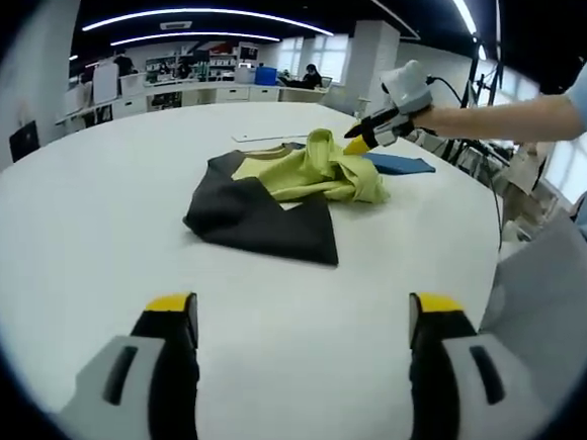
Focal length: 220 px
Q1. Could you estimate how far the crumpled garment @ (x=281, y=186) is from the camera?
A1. 31.6 cm

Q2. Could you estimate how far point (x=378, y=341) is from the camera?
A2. 16.1 cm

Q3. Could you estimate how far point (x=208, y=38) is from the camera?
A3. 419.8 cm

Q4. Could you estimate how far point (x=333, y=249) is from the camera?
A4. 23.7 cm

